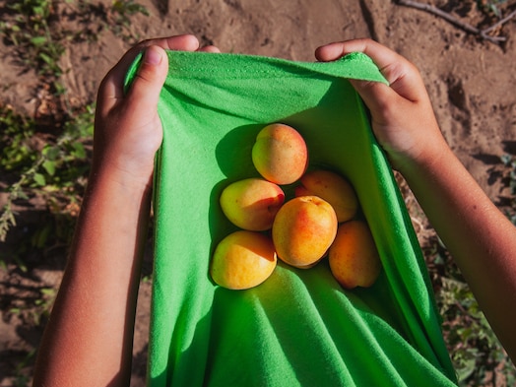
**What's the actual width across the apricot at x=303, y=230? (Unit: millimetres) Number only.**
48

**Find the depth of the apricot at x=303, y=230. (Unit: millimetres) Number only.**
438

